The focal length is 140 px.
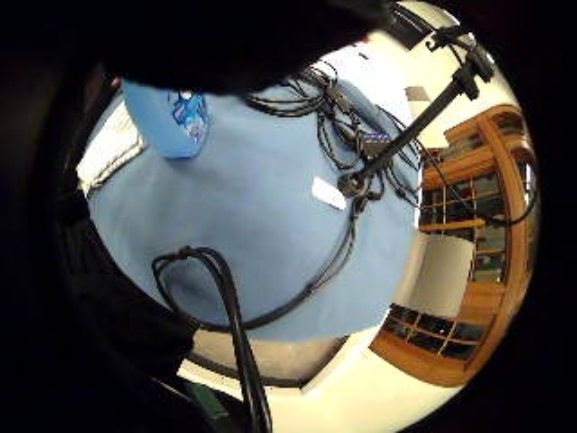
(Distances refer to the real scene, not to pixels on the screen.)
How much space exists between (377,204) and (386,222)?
0.036 m

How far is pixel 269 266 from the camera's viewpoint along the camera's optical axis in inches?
5.73

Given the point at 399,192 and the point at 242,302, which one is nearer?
the point at 242,302

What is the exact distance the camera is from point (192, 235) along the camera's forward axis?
5.22 inches

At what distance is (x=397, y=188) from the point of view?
8.70 inches

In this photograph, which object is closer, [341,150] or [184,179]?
[184,179]

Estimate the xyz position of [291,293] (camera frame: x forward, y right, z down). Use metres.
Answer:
(0.147, -0.002, 0.102)

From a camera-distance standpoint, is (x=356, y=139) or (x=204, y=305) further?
(x=356, y=139)

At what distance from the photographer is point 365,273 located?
0.583 ft

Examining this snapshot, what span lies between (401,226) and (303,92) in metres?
0.293

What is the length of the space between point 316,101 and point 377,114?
0.157m

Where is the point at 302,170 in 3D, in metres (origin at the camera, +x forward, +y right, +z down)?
(0.171, 0.012, -0.049)

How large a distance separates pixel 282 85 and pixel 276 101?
0.075 m

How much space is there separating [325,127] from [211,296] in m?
0.280

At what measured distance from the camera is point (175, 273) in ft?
0.372

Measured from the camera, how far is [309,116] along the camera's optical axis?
188 millimetres

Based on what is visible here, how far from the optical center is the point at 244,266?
140 millimetres

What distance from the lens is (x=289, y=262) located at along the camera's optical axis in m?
0.151

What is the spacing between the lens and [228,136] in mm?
158

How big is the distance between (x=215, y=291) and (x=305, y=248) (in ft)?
0.380

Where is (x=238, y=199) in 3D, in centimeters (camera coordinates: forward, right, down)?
(14.9, -6.2, -1.1)
